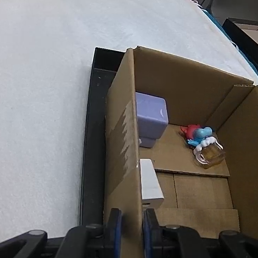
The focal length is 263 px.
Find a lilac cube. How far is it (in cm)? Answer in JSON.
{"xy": [151, 119], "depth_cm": 25.4}
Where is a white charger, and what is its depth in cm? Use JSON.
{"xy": [150, 180], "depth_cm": 24.2}
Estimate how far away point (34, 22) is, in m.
0.355
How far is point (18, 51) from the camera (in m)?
0.314
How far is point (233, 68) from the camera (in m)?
0.459
